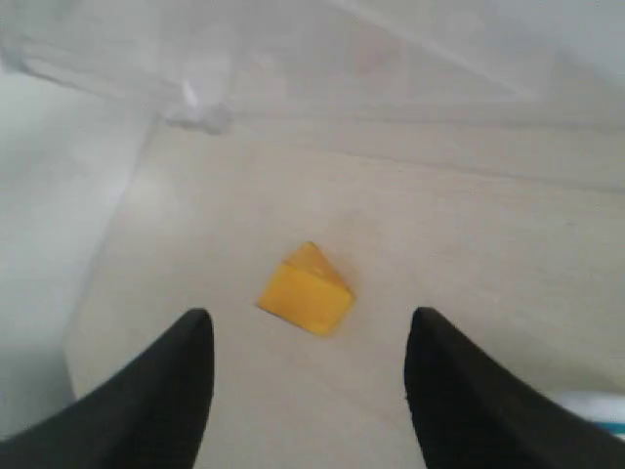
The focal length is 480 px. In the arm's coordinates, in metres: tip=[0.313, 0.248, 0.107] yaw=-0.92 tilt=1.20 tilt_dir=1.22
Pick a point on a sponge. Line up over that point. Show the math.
Sponge: pixel (306, 291)
Where the gripper would land: (558, 402)
Offset right in the picture ≈ -0.115 m
Offset up in the picture ≈ 0.073 m
Picture right, in the arm's axes = (cos(yaw), sin(yaw)) = (cos(-0.92), sin(-0.92)) = (0.606, -0.796)
Picture up, in the arm's axes = (-sin(yaw), cos(yaw)) = (0.796, 0.606)
Move = offset right × picture right + offset up × picture up = -0.115 × (0.606, -0.796) + 0.073 × (0.796, 0.606) = (-0.012, 0.136) m
Goal = tip + move = (0.313, 0.248) + (-0.012, 0.136) = (0.301, 0.384) m
Length of the move = √((-0.012)² + 0.136²) = 0.137 m
Lined up before moving (within 0.02 m)? 0.137 ≥ 0.02, so no
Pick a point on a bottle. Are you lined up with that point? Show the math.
Bottle: pixel (598, 405)
Where the gripper would land: (558, 402)
Offset right in the picture ≈ 0.014 m
Offset up in the picture ≈ -0.003 m
Picture right, in the arm's axes = (cos(yaw), sin(yaw)) = (cos(-0.92), sin(-0.92)) = (0.606, -0.796)
Picture up, in the arm's axes = (-sin(yaw), cos(yaw)) = (0.796, 0.606)
Move = offset right × picture right + offset up × picture up = 0.014 × (0.606, -0.796) + (-0.003) × (0.796, 0.606) = (0.006, -0.013) m
Goal = tip + move = (0.313, 0.248) + (0.006, -0.013) = (0.319, 0.235) m
Length of the move = √(0.006² + (-0.013)²) = 0.014 m
Lined up (within 0.02 m)? 0.014 < 0.02, so yes
